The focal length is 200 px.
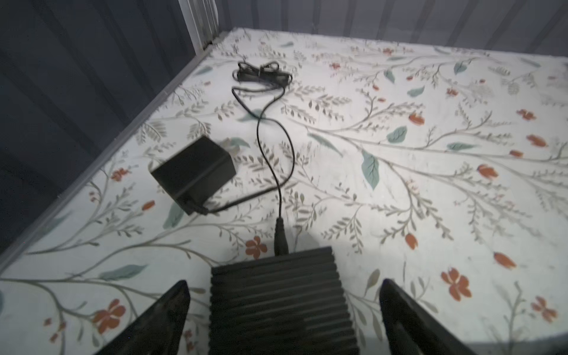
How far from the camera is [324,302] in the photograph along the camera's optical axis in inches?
3.80

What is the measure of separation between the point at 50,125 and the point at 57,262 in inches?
5.63

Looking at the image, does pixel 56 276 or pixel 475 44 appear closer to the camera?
pixel 56 276

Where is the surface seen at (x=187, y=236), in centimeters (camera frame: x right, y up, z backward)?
(-7.0, -3.9, -14.3)

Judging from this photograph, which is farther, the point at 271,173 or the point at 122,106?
the point at 122,106

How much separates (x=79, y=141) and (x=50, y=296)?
168 millimetres

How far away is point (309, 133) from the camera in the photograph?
201mm

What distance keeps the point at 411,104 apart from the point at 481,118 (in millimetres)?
69

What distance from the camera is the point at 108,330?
0.113 m

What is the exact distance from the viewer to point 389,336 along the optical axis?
8.6 cm

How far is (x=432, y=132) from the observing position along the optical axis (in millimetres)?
199

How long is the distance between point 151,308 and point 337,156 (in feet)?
0.528

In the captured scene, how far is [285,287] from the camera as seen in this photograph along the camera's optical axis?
10.0 centimetres

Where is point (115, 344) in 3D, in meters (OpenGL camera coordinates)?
(-0.052, -0.047, -0.061)

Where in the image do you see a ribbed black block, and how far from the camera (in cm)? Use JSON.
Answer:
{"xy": [277, 307], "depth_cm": 9.5}

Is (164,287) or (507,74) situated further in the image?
(507,74)

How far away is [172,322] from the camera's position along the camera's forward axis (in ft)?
0.267

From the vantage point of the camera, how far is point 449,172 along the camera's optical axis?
0.171m
